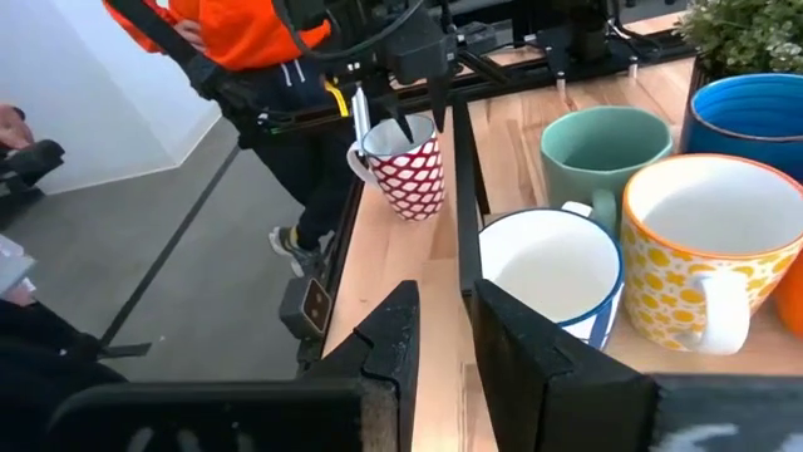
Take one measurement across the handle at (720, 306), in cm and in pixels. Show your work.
Real size ~ 4.1 cm
Opposite edges: (706, 352), (731, 272)
Apparent size = sqrt((731 - 706)**2 + (352 - 272)**2) = 84 px
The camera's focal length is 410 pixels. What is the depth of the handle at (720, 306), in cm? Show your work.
Depth = focal length * real size / apparent size = 410 * 4.1 / 84 = 20.0 cm
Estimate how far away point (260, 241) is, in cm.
205.9
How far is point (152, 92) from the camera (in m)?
2.868
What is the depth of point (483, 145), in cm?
59.1
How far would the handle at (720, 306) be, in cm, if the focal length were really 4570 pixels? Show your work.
Depth = focal length * real size / apparent size = 4570 * 4.1 / 84 = 223.1 cm
